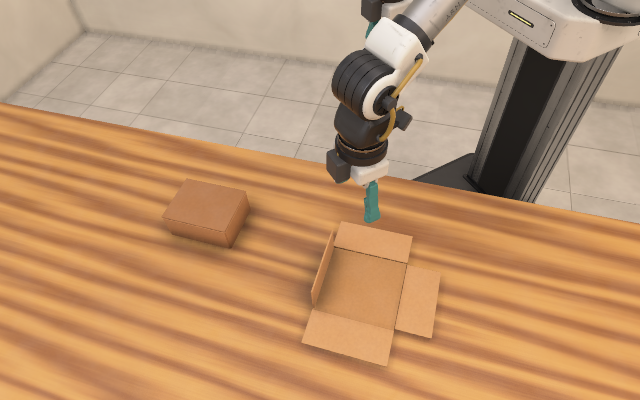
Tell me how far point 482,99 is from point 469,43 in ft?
0.946

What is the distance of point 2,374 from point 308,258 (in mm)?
527

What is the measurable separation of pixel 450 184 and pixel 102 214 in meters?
1.134

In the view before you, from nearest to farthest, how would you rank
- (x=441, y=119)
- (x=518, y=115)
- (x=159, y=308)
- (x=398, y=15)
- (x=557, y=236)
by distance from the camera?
(x=398, y=15) < (x=159, y=308) < (x=557, y=236) < (x=518, y=115) < (x=441, y=119)

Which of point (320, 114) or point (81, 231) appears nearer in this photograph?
point (81, 231)

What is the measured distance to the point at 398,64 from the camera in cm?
46.0

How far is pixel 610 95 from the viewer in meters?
2.108

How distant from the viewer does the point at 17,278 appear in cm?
79.5

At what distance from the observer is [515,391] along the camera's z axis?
63.7cm

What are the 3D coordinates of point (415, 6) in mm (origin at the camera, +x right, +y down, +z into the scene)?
(103, -209, 463)

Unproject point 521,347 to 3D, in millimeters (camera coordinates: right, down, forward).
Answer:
(318, 233, 677)

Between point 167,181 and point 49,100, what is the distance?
1907 millimetres

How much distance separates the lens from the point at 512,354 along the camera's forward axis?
67.1 centimetres

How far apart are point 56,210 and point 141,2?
204.9cm

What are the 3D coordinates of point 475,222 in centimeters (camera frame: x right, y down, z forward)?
(30.1, 4.4, 82.9)

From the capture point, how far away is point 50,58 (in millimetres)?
2591

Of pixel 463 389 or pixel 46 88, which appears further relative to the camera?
pixel 46 88

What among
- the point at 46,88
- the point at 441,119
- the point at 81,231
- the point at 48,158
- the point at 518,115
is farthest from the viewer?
the point at 46,88

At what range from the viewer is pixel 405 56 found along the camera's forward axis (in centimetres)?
45.6

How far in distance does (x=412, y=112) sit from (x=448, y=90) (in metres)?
0.269

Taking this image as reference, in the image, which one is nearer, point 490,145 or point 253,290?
point 253,290

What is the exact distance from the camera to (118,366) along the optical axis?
27.00 inches

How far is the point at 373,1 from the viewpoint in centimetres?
67.4
